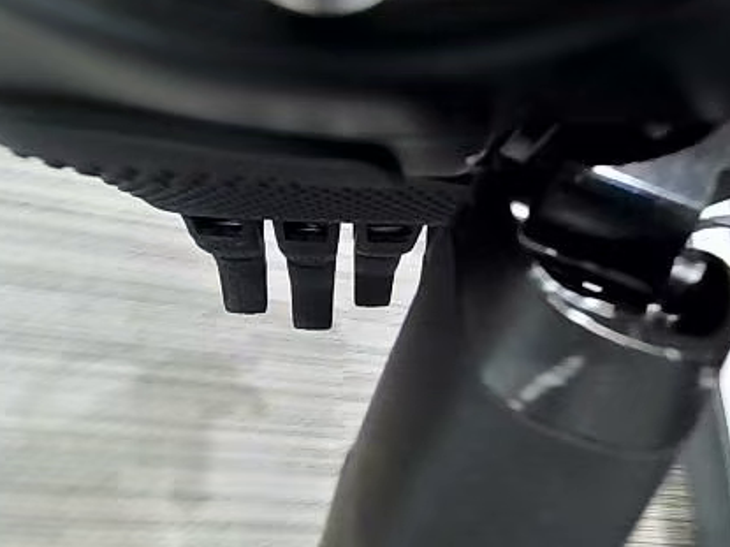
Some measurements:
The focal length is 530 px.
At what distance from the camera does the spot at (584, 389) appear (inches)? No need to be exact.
3 in.
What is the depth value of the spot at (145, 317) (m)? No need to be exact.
0.60 m.
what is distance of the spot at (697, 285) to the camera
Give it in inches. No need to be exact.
3 in.
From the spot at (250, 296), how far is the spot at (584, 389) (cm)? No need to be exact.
14 cm.
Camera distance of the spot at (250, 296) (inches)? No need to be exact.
7 in.
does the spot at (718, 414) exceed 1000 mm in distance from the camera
No.
